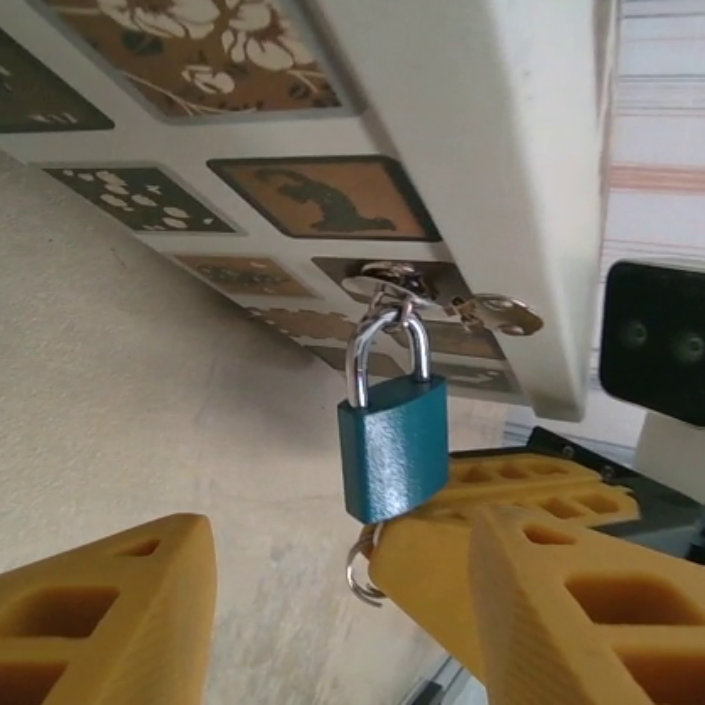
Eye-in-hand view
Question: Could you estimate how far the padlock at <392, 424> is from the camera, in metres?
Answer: 0.127

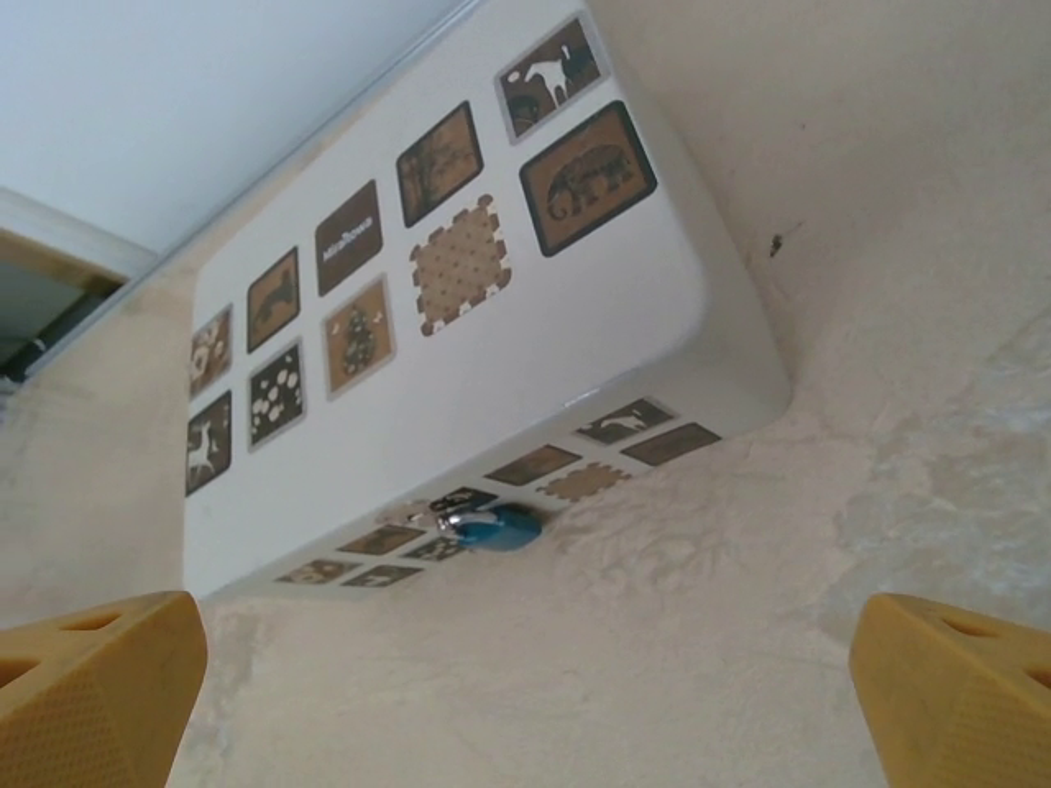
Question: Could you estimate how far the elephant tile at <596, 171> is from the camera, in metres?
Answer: 0.190

